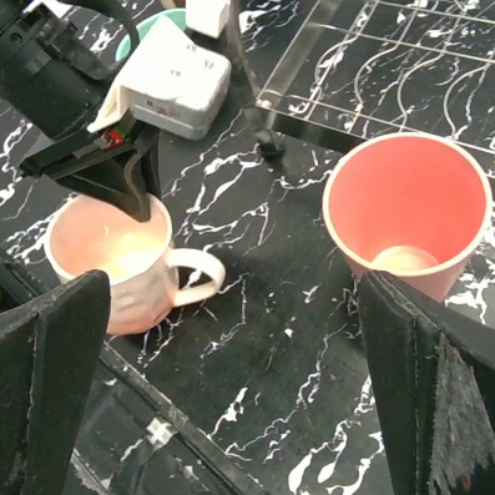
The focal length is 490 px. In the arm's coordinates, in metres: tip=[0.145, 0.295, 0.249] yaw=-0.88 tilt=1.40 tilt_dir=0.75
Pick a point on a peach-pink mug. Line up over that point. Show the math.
Peach-pink mug: pixel (408, 201)
Spot straight below the gripper: (342, 402)
Gap right in the image ≈ 0.063 m
Gap up in the image ≈ 0.104 m
Image right, in the arm's axes = (cos(yaw), sin(yaw)) = (cos(-0.88), sin(-0.88)) = (0.637, -0.771)
Image up, in the arm's axes = (-sin(yaw), cos(yaw)) = (0.771, 0.637)
Move = gap right * image right + gap up * image up = 0.063 * (0.637, -0.771) + 0.104 * (0.771, 0.637) = (0.120, 0.018) m
Goal = tip + move = (0.145, 0.295) + (0.120, 0.018) = (0.265, 0.313) m
Length of the move = sqrt(0.120^2 + 0.018^2) = 0.121 m
Lined up to begin with (within 0.02 m)? 0.121 >= 0.02, so no
